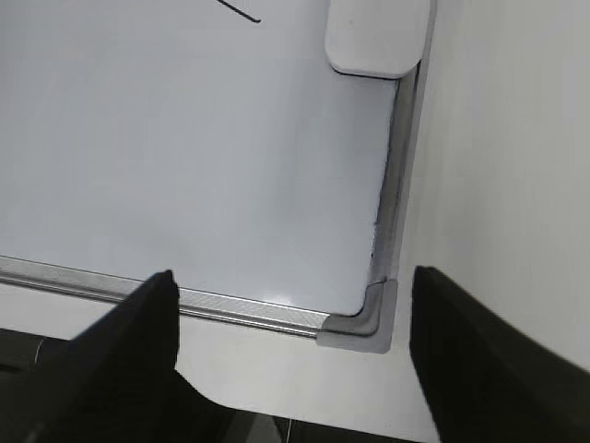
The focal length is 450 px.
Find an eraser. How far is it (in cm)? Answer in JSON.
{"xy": [372, 37], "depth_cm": 30.4}
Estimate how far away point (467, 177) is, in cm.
30.8
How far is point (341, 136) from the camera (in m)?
0.307
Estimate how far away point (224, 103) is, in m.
0.314
